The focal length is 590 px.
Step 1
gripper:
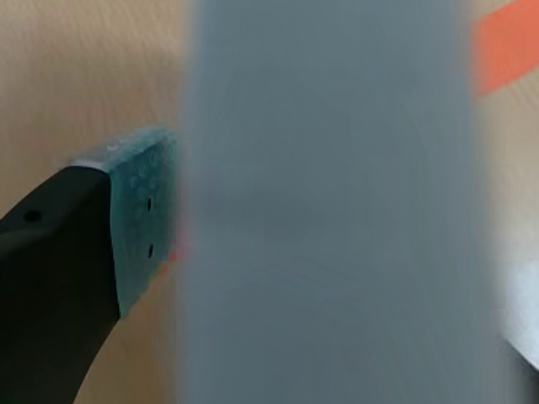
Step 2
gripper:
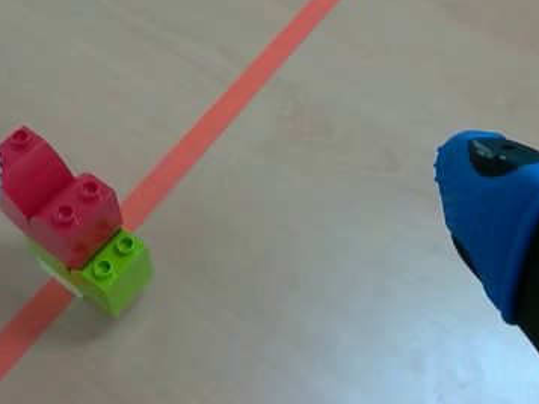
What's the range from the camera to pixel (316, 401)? Around 0.329 m.
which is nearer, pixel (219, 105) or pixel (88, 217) Pixel (88, 217).
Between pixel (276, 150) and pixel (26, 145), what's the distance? Around 0.181 m.
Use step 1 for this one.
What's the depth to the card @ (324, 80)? Around 0.133 m.
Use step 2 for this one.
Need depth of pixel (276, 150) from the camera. Around 0.413 m.
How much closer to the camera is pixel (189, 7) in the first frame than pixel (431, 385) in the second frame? 0.187 m.
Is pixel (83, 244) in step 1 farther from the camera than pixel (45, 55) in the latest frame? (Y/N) N.
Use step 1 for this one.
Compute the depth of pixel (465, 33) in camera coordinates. Around 0.149 m.
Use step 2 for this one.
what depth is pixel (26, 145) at Around 0.277 m.
